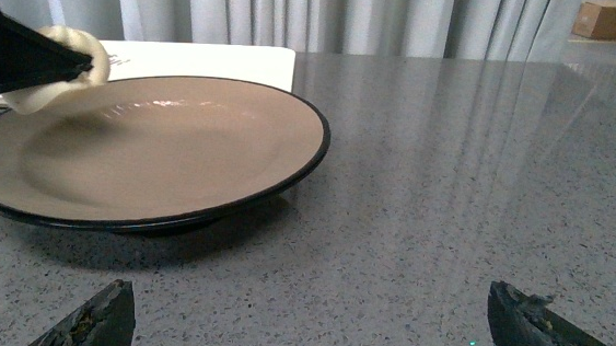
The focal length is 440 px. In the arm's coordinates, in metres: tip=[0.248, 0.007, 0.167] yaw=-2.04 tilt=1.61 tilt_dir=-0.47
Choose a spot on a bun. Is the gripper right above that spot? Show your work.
Bun: pixel (54, 94)
Where the gripper would land: below the image
Error right in the image ≈ -0.148 m
Error up in the image ≈ 0.204 m
Image right, in the arm's axes = (cos(yaw), sin(yaw)) = (cos(-2.04), sin(-2.04)) = (-0.452, -0.892)
Image up, in the arm's axes = (-sin(yaw), cos(yaw)) = (0.892, -0.452)
Move = error right · image right + error up · image up = -0.148 · (-0.452, -0.892) + 0.204 · (0.892, -0.452) = (0.249, 0.040) m
Target = tip + move = (0.248, 0.007) + (0.249, 0.040) = (0.497, 0.047) m
Length of the move = √(0.249² + 0.040²) = 0.252 m
Lined up (within 0.02 m)? 0.252 ≥ 0.02, so no
